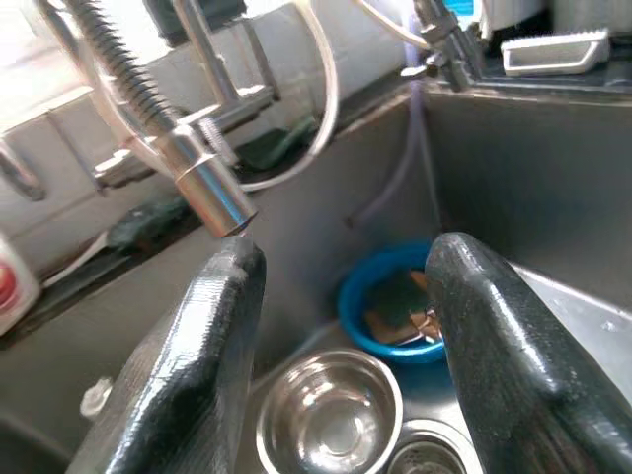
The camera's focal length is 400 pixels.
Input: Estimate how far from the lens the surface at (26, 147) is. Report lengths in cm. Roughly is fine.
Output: 33 cm
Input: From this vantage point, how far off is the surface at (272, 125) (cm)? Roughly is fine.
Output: 41 cm
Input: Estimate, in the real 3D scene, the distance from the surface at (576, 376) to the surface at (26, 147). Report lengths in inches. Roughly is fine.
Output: 16 in
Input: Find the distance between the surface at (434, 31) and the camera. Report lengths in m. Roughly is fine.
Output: 0.26 m
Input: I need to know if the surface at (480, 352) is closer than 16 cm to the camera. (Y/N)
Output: Y
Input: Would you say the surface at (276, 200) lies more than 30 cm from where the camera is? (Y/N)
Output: Y
